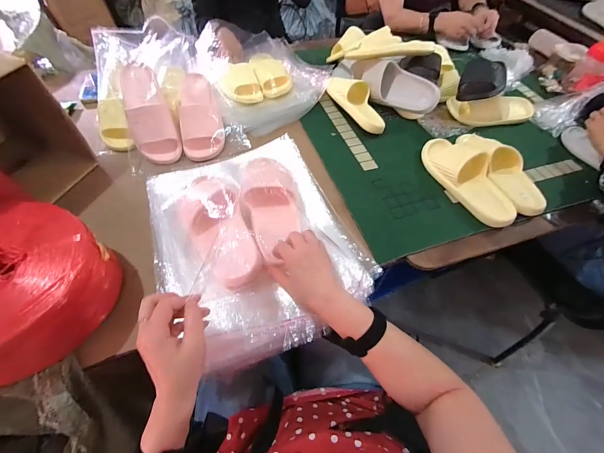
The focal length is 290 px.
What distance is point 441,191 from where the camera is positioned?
680 mm

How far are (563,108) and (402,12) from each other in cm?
69.9

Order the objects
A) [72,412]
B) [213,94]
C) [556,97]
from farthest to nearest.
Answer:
1. [556,97]
2. [213,94]
3. [72,412]

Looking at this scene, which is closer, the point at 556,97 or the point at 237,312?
the point at 237,312

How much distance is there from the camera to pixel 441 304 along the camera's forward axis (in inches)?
52.03

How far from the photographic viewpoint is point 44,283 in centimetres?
41.1

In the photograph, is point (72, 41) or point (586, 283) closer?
point (586, 283)

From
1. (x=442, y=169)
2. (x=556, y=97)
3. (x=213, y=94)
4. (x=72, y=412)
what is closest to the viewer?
(x=72, y=412)

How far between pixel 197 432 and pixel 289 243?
0.922 feet

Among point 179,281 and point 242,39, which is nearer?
point 179,281

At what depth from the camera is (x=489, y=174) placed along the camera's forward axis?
0.697 meters

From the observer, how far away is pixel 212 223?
46.3 centimetres

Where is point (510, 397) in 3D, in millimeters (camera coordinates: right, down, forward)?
(817, 672, 1125)

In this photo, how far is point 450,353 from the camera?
4.009 ft

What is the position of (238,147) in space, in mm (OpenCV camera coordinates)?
(-165, -206, 753)

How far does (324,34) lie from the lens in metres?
2.469

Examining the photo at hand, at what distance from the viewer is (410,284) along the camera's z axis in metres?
1.352

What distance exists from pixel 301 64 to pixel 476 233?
731mm

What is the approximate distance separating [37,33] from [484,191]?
1.440 m

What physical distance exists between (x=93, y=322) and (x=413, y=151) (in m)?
0.782

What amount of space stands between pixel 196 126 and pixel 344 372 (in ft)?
2.177

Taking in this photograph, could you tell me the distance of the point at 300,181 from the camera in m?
0.621

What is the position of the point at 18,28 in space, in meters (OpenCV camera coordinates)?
(-1.005, -0.701, 1.017)
